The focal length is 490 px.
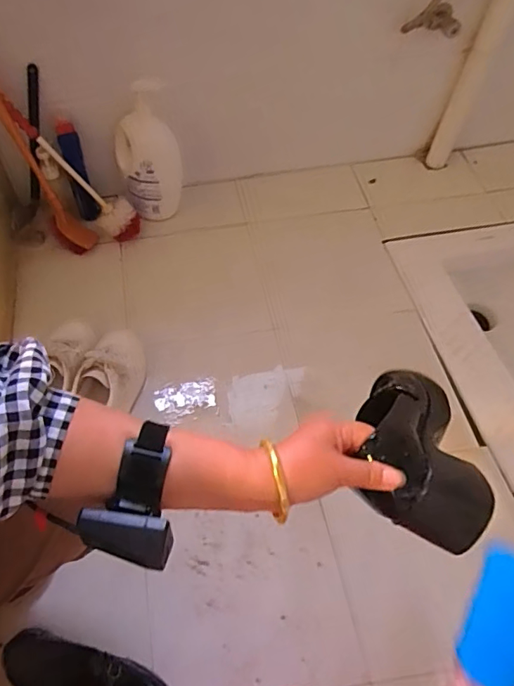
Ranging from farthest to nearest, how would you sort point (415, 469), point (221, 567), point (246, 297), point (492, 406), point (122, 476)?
point (246, 297) → point (492, 406) → point (221, 567) → point (415, 469) → point (122, 476)

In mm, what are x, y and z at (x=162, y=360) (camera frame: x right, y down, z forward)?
(-198, 35, 991)

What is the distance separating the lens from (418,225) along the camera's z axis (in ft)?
3.991

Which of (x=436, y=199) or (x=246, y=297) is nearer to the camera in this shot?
(x=246, y=297)

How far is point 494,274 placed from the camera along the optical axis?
1.225 m

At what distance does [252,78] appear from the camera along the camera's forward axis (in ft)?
3.447

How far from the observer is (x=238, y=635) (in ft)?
2.455

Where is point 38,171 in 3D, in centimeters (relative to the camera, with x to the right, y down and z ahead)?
(-46.9, -36.7, 99.4)

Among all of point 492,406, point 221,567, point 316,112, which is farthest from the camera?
point 316,112

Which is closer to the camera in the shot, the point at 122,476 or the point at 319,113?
the point at 122,476

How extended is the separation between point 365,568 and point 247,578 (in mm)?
186

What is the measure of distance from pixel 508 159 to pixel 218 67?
77.7cm

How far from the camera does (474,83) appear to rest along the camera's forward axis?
1.171 metres

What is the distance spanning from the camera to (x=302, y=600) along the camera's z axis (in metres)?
0.774

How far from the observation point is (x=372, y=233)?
119.2 cm

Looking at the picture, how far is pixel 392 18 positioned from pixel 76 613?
123.3 cm

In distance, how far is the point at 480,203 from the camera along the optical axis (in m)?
1.262

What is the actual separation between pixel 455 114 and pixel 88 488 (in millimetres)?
1223

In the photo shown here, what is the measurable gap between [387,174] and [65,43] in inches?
32.06

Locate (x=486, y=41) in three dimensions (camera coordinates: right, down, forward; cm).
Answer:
(47.2, -63.1, 108.6)

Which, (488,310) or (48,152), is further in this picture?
(488,310)

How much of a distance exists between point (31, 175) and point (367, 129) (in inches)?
31.90

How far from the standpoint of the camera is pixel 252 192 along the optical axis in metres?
1.224
